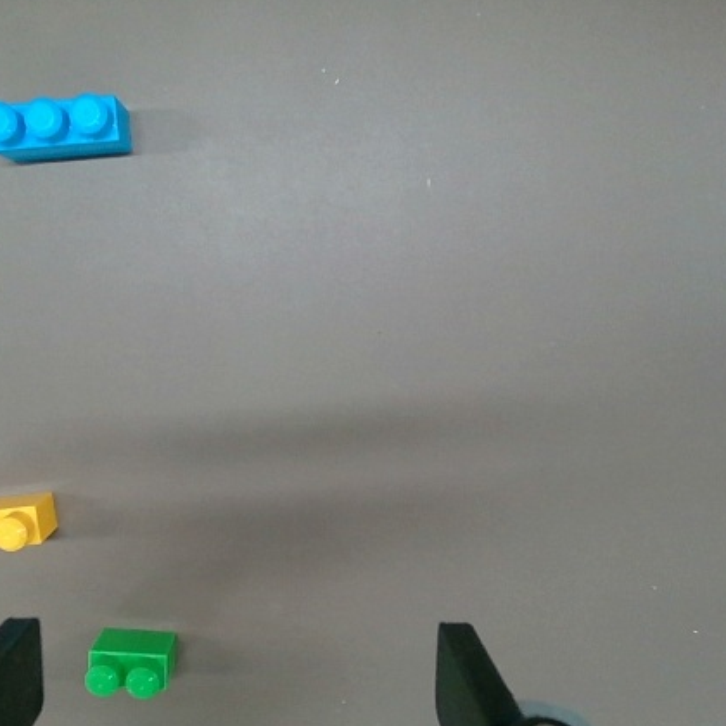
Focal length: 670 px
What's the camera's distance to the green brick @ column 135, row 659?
526 mm

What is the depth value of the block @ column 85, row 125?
460 mm

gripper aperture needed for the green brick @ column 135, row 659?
66 mm

